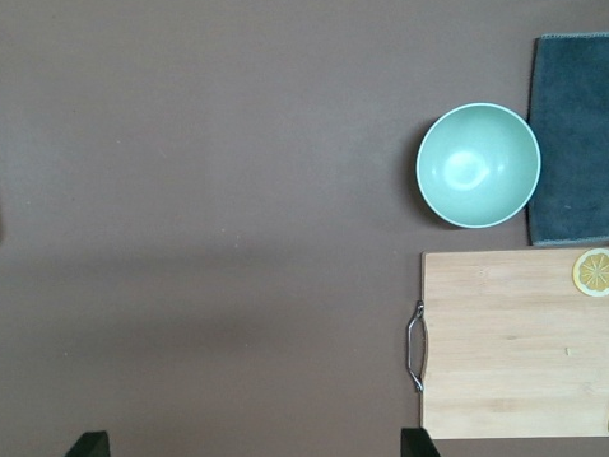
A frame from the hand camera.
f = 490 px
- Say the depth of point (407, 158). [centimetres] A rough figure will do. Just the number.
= 59
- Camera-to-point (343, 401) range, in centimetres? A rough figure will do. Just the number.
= 61
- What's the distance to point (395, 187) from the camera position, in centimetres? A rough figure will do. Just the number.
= 59
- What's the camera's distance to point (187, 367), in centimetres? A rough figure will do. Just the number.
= 61
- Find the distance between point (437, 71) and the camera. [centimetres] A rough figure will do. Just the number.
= 58
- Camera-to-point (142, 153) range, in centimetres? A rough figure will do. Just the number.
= 59
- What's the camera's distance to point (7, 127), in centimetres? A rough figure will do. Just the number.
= 59
